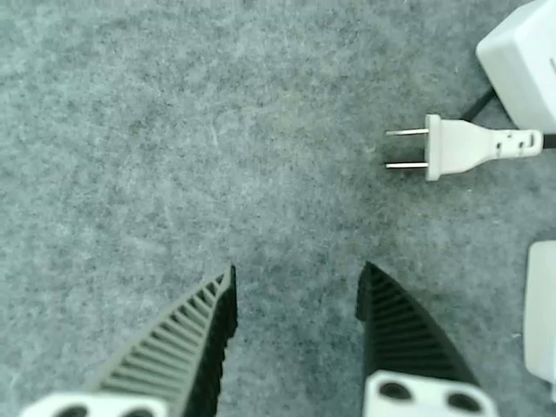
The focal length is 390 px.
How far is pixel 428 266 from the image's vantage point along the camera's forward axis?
0.151 metres

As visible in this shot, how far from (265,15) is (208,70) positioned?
3.4 cm

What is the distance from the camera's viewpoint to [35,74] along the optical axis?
15.3cm

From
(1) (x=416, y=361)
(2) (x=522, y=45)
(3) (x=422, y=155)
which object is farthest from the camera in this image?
(3) (x=422, y=155)

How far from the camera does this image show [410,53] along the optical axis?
0.541 ft

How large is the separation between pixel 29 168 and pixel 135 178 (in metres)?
0.039

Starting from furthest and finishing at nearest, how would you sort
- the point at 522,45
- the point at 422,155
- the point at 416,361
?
the point at 422,155 → the point at 522,45 → the point at 416,361

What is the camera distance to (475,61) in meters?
0.166

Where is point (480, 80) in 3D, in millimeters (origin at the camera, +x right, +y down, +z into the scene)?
(86, -54, 165)

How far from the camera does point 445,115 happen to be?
161 mm

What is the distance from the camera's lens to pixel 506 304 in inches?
5.92

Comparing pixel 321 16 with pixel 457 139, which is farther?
pixel 321 16

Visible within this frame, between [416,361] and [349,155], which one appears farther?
[349,155]

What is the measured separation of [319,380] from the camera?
14.2 centimetres

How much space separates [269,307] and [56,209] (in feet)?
0.285

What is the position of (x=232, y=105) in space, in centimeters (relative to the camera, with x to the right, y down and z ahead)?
(-1.7, -4.1, 15.6)

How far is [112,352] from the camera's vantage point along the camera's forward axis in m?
0.140

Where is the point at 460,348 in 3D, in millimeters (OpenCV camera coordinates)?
(69, 52, 147)

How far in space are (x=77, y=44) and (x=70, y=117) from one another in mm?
31

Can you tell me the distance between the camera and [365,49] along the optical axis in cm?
16.4

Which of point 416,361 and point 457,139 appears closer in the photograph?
point 416,361

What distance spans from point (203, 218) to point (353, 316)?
0.219 feet
